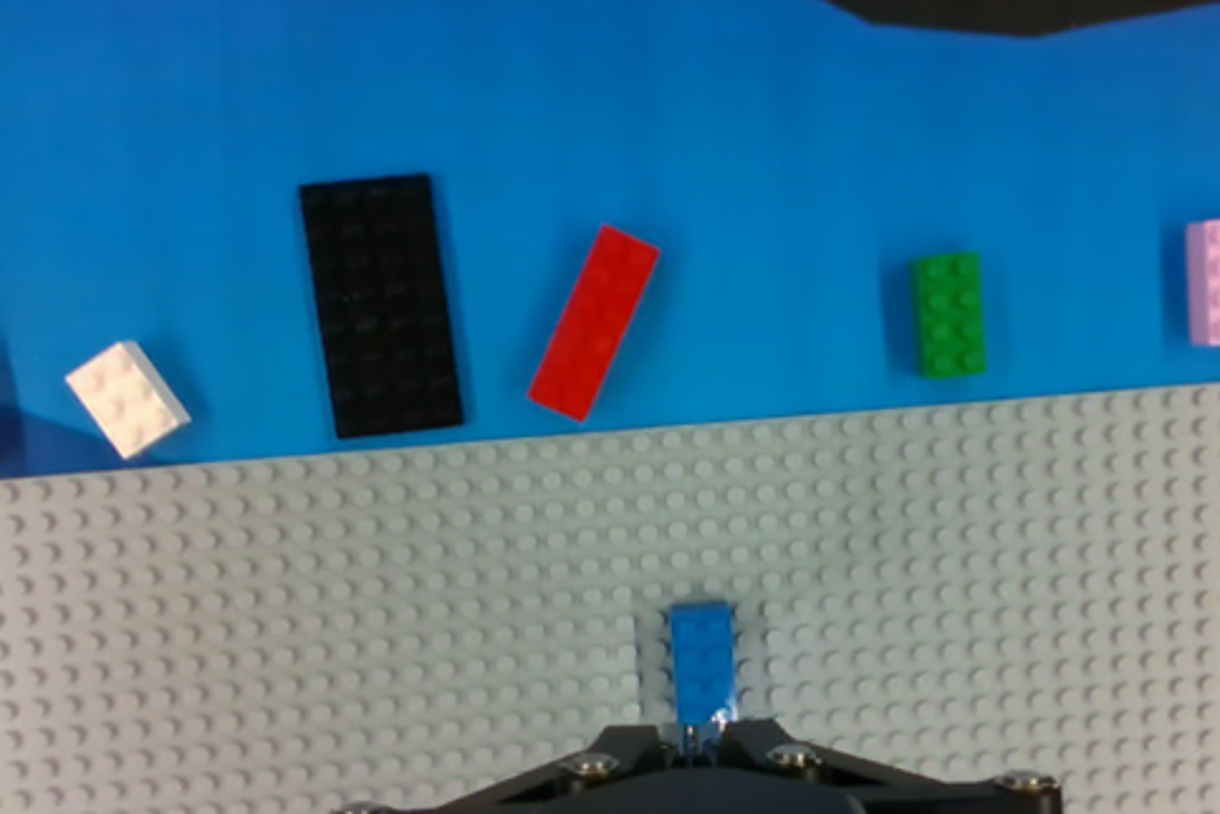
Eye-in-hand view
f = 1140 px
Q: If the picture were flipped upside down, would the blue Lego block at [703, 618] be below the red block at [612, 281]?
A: No
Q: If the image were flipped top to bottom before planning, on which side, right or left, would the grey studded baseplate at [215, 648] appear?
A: Left
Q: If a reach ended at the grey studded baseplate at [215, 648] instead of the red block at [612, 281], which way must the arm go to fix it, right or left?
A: Right
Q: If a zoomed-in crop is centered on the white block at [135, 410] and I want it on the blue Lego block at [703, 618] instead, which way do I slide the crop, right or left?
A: Right
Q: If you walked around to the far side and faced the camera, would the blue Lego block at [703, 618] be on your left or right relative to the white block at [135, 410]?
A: Left
